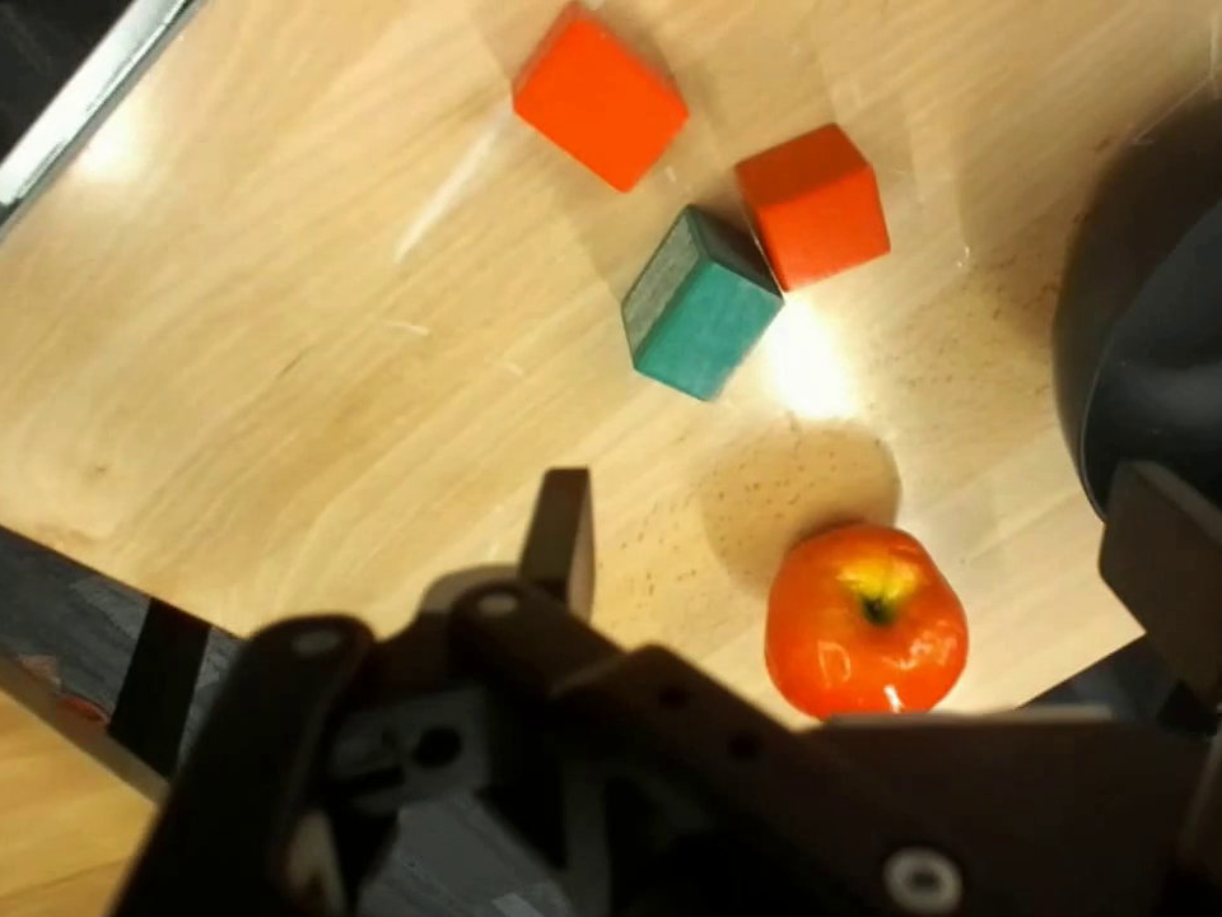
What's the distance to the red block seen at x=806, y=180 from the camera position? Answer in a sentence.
From the viewpoint of this photo, the red block seen at x=806, y=180 is 24.8 centimeters away.
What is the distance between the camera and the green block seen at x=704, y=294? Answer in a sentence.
Seen from the camera, the green block seen at x=704, y=294 lies at a depth of 25.3 centimeters.
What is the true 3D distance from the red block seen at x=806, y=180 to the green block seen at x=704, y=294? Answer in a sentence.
The estimated distance from the green block seen at x=704, y=294 to the red block seen at x=806, y=180 is 4.0 centimeters.
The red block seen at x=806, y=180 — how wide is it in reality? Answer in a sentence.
Width-wise, the red block seen at x=806, y=180 comes in at 3.3 centimeters.
